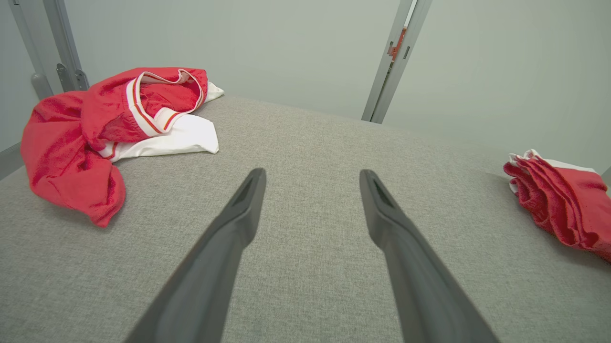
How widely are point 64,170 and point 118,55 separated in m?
0.746

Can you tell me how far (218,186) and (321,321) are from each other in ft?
0.530

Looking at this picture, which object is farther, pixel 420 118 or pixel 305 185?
pixel 420 118

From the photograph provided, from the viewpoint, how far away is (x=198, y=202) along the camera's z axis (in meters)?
0.232

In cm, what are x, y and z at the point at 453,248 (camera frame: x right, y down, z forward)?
(15.5, 8.9, 23.9)

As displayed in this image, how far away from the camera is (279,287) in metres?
0.184

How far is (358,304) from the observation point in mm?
185

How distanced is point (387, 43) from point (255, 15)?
39.0 centimetres

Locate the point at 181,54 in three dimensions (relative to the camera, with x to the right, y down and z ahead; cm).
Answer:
(-38.9, -34.7, 72.4)

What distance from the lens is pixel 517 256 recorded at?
0.805 feet

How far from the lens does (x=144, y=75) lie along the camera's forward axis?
327mm

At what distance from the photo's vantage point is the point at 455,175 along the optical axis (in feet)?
1.148

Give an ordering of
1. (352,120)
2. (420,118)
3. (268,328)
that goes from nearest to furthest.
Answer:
(268,328)
(352,120)
(420,118)

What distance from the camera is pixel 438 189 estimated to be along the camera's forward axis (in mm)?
312

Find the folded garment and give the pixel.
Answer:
[563, 200]

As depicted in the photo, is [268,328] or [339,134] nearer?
[268,328]

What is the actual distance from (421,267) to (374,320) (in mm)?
152

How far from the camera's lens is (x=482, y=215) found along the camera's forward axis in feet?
0.939
